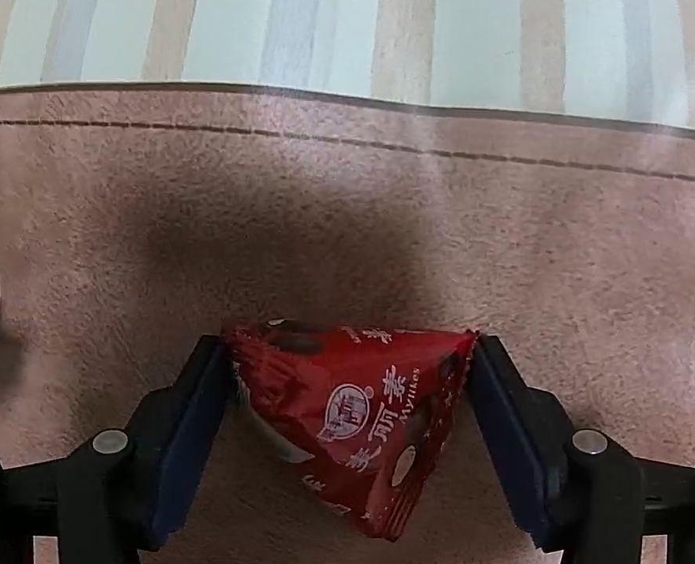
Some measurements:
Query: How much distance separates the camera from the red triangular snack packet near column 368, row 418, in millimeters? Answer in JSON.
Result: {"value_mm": 95}
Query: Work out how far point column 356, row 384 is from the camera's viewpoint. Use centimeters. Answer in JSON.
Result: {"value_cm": 9.5}
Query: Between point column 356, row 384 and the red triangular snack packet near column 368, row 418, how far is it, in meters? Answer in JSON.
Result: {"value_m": 0.008}
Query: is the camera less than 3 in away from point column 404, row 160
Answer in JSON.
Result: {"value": false}
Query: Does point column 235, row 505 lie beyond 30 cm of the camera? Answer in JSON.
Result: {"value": false}
